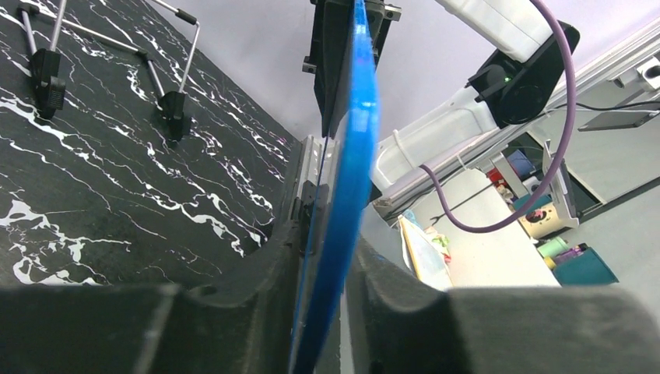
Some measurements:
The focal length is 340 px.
distance pixel 257,174 to the table located at 93,195 = 27 cm
the table located at 93,195 observed depth = 33 cm
measured depth of pixel 233,192 = 49 cm
pixel 39,44 compared to pixel 272,291, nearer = Pixel 272,291
pixel 205,62 z distance from camera = 66 cm
sensor-to-pixel 84,211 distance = 31 cm
